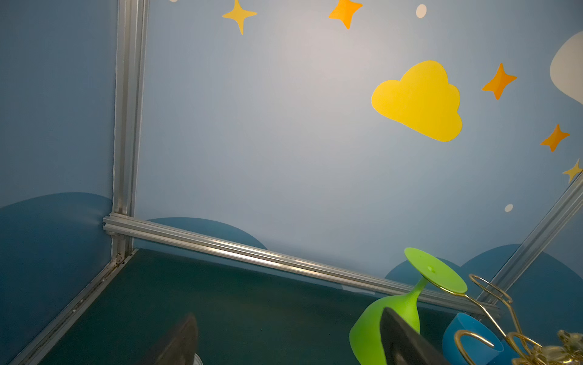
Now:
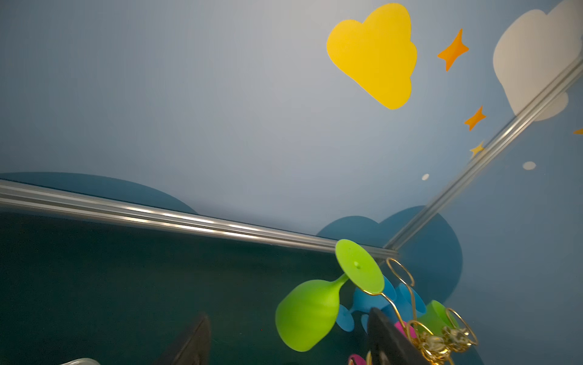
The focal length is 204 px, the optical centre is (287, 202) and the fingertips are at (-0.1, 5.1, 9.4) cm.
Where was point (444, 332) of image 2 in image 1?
[562, 338]
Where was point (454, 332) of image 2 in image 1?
[575, 336]
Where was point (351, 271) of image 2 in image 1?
[426, 272]
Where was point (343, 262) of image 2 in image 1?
[416, 265]
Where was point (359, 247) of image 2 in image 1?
[430, 256]
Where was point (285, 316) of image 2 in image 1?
[361, 334]
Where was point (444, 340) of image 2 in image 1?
[565, 349]
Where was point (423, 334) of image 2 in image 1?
[535, 347]
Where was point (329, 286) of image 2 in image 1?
[404, 298]
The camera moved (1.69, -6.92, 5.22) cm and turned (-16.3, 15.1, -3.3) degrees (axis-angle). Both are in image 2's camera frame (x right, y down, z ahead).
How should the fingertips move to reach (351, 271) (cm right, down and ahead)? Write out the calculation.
In image 1: (426, 272)
Lens distortion: small
Corrected for the turn = (426, 272) rotated by (16.3, -15.1, 3.3) degrees = (351, 212)
Disparity in y = 212 − 271 = -59 px
Pixels from centre = 212 − 202 = 10 px
Depth = (focal length × move down − pixels from centre × move ahead) / disparity = (204 × (-6.92) − 10 × 5.22) / (-59) = (-1411.68 − 52.2) / (-59) = -1463.88 / (-59) = 24.8 cm
Right of the camera ≈ 7.8 cm
Down from the camera ≈ 7.7 cm
From the fingertips = (right, down, depth) − fingertips = (7.8, 7.7, 24.8) − (-0.1, 5.1, 9.4) = (7.9, 2.6, 15.4) cm
Between the fingers? no
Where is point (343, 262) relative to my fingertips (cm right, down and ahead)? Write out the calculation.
In image 1: (416, 265)
Lens distortion: small
Corrected for the turn = (416, 265) rotated by (16.3, -15.1, 3.3) degrees = (345, 206)
Disparity in y = 206 − 262 = -56 px
Pixels from centre = 206 − 202 = 4 px
Depth = (focal length × move down − pixels from centre × move ahead) / disparity = (204 × (-6.92) − 4 × 5.22) / (-56) = (-1411.68 − 20.88) / (-56) = -1432.56 / (-56) = 25.6 cm
Right of the camera ≈ 7.0 cm
Down from the camera ≈ 7.0 cm
From the fingertips = (right, down, depth) − fingertips = (7.0, 7.0, 25.6) − (-0.1, 5.1, 9.4) = (7.1, 1.9, 16.2) cm
Between the fingers? no
